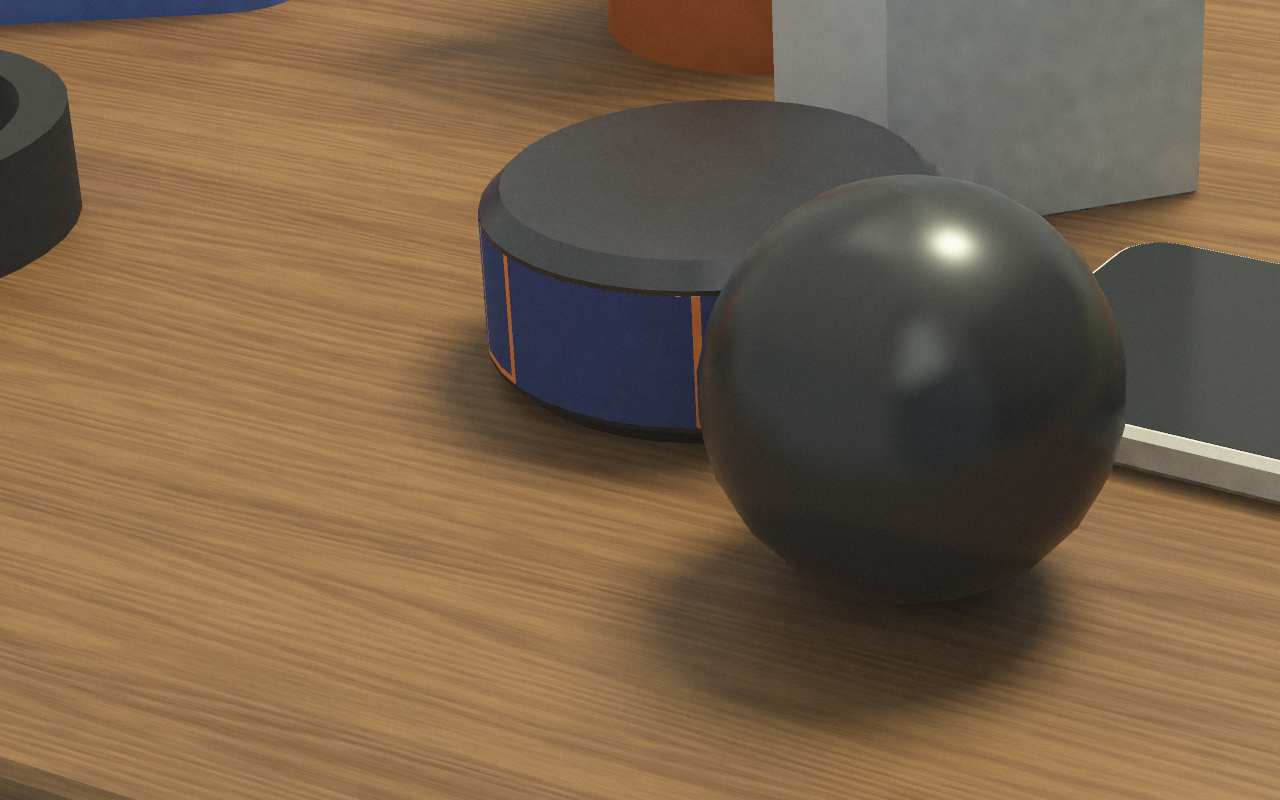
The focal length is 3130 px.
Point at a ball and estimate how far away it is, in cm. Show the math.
Position in the image: (912, 388)
Edges: (912, 174), (912, 603)
Span in the image = 603 - 174 = 429 px
Real span: about 6.5 cm
Depth = focal length * real span / span in the image = 3130 * 6.5 / 429 = 47.4 cm
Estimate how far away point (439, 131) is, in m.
0.691
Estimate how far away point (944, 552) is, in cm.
46.5
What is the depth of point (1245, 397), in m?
0.536
